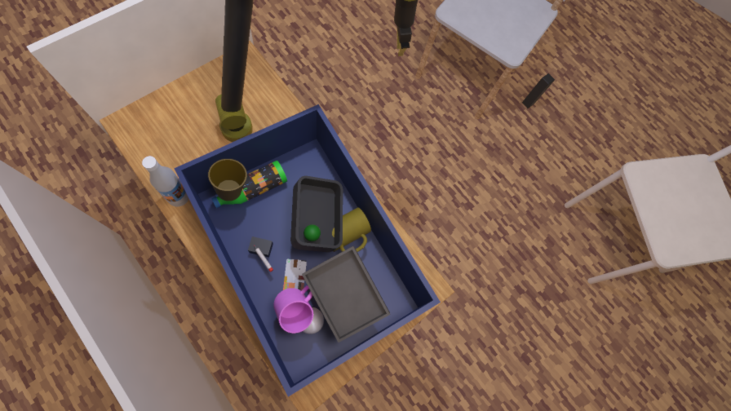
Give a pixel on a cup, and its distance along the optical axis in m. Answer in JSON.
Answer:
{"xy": [228, 178], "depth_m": 1.183}

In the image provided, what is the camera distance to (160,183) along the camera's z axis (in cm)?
108.2

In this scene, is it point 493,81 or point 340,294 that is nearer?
point 340,294

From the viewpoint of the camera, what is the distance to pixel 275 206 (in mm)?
1252

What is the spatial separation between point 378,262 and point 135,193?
4.382ft

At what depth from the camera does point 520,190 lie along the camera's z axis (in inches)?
87.00

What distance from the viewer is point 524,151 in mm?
2285

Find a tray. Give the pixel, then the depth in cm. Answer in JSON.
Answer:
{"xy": [318, 212], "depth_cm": 116.8}

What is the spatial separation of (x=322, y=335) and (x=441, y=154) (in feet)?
4.34

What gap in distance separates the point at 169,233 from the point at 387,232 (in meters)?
1.24

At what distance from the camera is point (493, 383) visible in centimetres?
189.7

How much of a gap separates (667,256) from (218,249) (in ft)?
5.30

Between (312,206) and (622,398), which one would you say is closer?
(312,206)

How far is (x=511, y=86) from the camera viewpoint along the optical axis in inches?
94.83

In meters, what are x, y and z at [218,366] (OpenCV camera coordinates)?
(-0.599, 0.656, 1.804)

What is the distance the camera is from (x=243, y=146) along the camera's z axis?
1142mm

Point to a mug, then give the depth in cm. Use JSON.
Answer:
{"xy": [295, 311], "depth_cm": 111.0}

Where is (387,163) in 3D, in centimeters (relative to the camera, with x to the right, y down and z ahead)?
(10.6, -20.7, 217.9)

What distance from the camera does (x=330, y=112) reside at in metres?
2.24

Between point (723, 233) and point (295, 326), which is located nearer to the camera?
point (295, 326)
